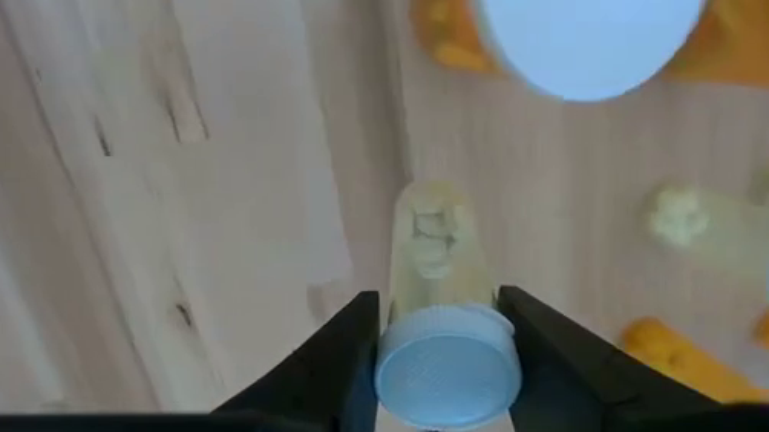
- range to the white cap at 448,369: 3.3 inches
